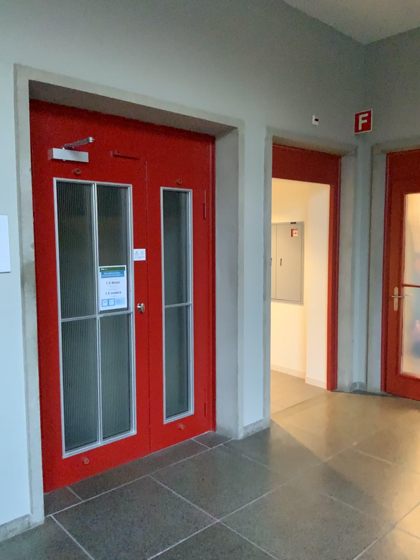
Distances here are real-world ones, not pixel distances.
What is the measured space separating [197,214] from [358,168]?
1910 mm

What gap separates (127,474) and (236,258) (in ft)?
5.68

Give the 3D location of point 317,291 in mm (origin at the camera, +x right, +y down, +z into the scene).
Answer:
(1132, 179, 4883)

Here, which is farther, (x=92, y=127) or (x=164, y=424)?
(x=164, y=424)

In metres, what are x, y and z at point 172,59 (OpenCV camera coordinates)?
(-0.24, -1.41, 3.07)

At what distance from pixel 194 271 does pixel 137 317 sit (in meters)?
0.62

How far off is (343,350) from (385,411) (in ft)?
2.48

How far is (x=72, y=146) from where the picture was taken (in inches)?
114

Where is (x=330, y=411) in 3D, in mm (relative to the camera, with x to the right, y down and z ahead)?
(1083, 1228, 4168)

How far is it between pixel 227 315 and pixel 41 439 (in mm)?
1605

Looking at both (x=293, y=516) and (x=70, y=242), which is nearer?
(x=293, y=516)

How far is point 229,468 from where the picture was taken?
10.4 ft

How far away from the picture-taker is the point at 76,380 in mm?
3068

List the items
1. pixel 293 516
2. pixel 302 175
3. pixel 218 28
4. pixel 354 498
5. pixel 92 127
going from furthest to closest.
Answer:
1. pixel 302 175
2. pixel 218 28
3. pixel 92 127
4. pixel 354 498
5. pixel 293 516

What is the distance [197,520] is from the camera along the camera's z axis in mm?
2580

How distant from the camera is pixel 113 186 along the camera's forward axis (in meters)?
3.11

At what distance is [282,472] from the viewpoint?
3.10 m

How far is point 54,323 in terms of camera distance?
2855 mm

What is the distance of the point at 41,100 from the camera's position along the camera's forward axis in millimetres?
2684

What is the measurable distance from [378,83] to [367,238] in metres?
1.52

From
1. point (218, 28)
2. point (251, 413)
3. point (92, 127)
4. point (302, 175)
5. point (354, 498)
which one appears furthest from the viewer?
point (302, 175)

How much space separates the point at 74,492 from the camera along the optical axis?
287 cm

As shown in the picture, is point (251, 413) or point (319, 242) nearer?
point (251, 413)
